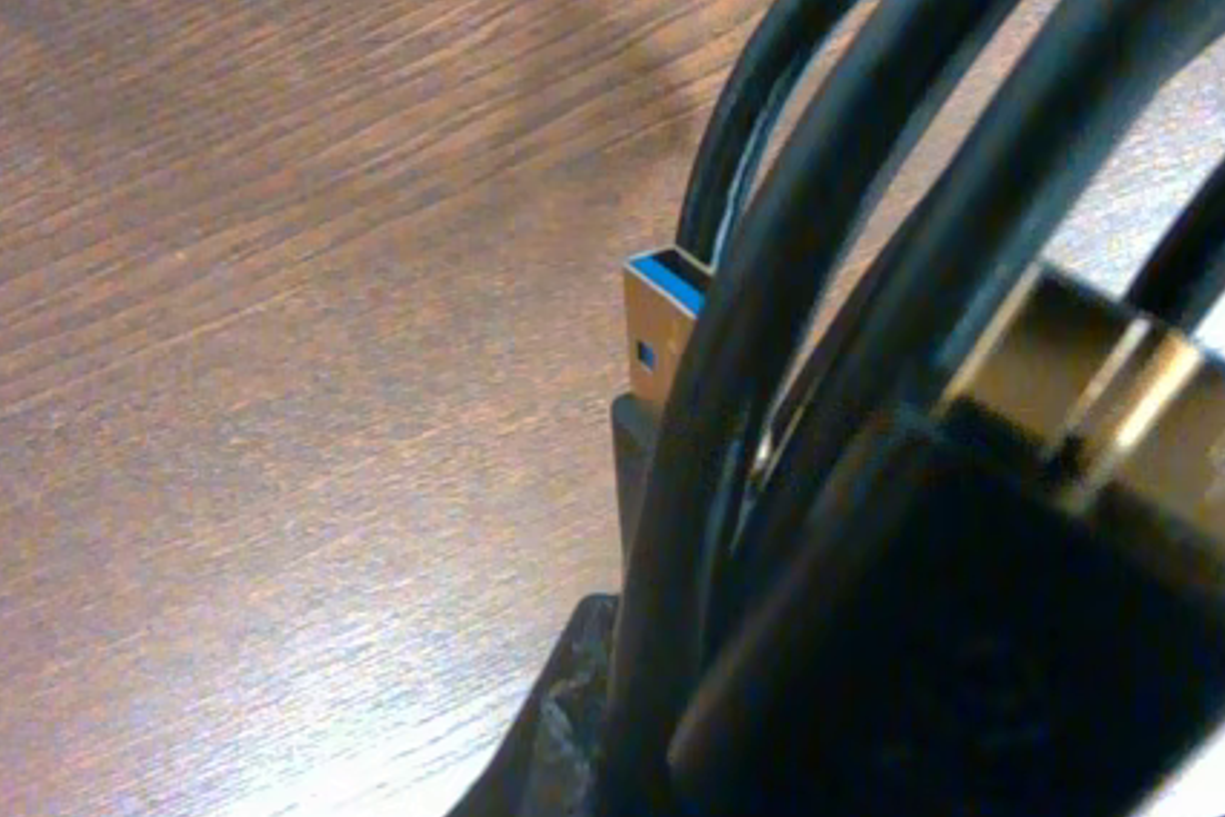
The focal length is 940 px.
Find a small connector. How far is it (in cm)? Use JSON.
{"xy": [1163, 432], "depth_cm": 5.6}
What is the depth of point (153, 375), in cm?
26.6
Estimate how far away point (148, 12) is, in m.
0.246
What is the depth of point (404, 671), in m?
0.286
